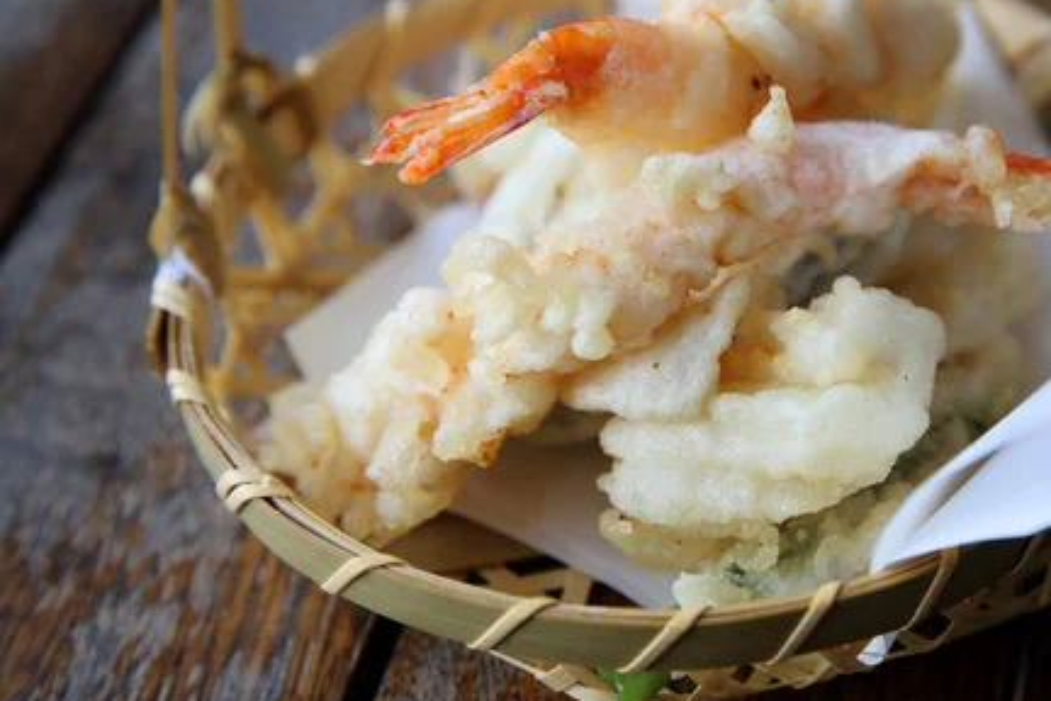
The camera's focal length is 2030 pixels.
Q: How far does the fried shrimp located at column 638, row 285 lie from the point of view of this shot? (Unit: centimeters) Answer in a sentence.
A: The fried shrimp located at column 638, row 285 lies at roughly 30.1 cm from the camera.
